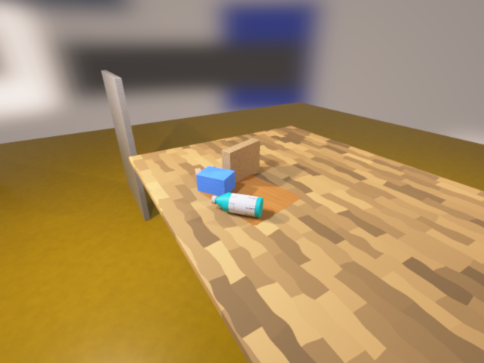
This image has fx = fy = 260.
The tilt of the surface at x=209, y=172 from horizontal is 1°.
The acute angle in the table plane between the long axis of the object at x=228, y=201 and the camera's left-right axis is 18°.
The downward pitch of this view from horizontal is 27°.
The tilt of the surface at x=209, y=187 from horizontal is 90°.
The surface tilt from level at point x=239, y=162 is 90°.
